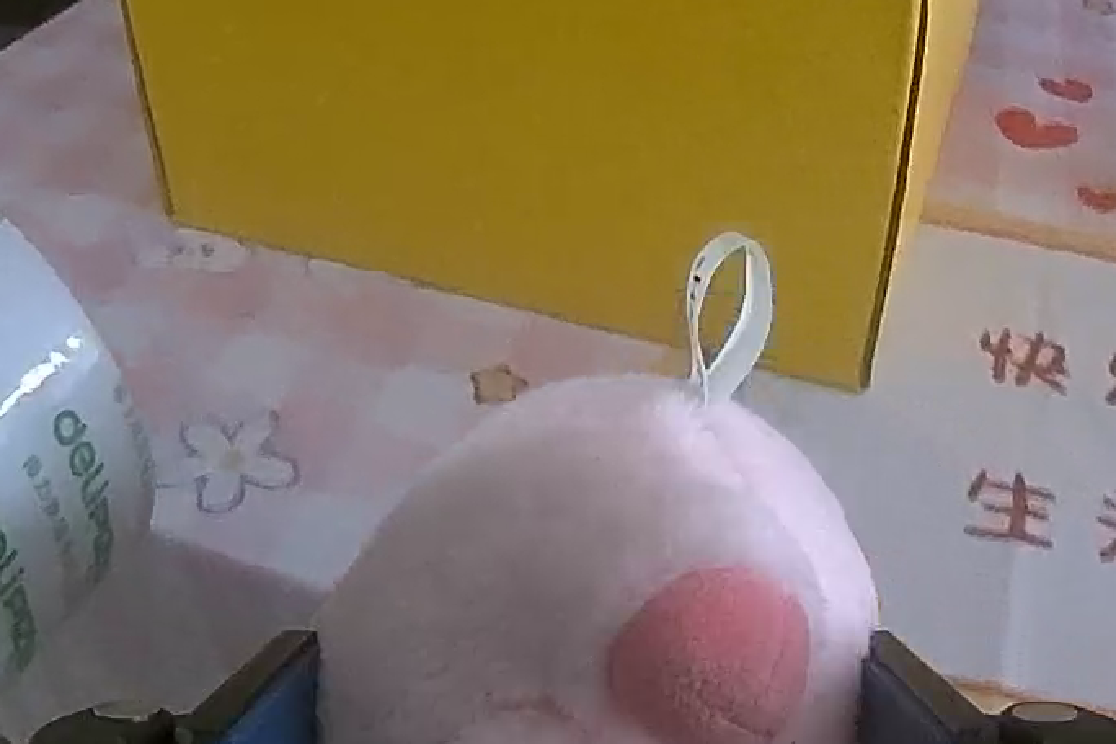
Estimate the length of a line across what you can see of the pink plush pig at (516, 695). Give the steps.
Physical span ~ 5.6 cm
Edges: (319, 714), (860, 663)
Apparent span = sqrt((860 - 319)**2 + (714 - 663)**2) = 543 px
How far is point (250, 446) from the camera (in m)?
0.321
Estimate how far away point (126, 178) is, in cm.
42.8
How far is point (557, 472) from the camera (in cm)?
12.2
